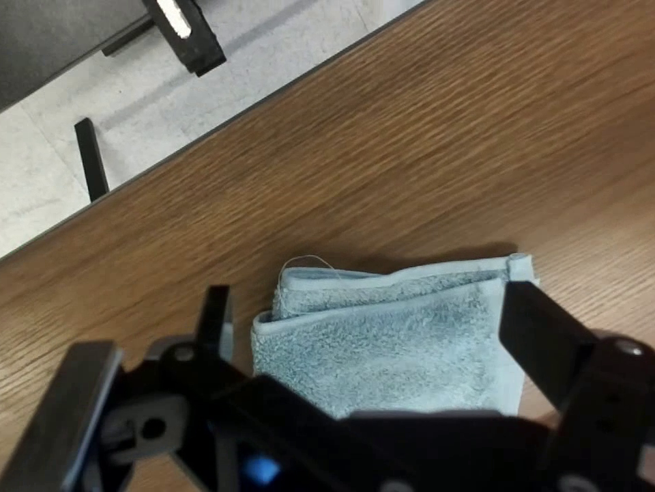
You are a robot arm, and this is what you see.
1. Camera-to-surface at (x=617, y=167) range? Answer in cm.
The surface at (x=617, y=167) lies at roughly 31 cm from the camera.
2. How far apart are the table at (x=325, y=178) and the surface at (x=617, y=167) in real space, point to point? Answer in cm.
The table at (x=325, y=178) and the surface at (x=617, y=167) are 17 cm apart.
3. distance camera the surface at (x=73, y=219)
Answer in cm.
Looking through the camera, the surface at (x=73, y=219) is about 27 cm away.
4. Depth estimate for the table at (x=325, y=178), please. Answer in cm.
The camera sees the table at (x=325, y=178) at a depth of 28 cm.
5. From this vantage point, how far off is the surface at (x=238, y=186)? Answer in cm.
The surface at (x=238, y=186) has a depth from the camera of 27 cm.
6. Report the depth value at the towel at (x=387, y=349). Answer in cm.
From the lens, the towel at (x=387, y=349) is about 31 cm away.
7. Distance of the surface at (x=278, y=283) from the lens? Answer in cm.
The surface at (x=278, y=283) sits 29 cm from the camera.
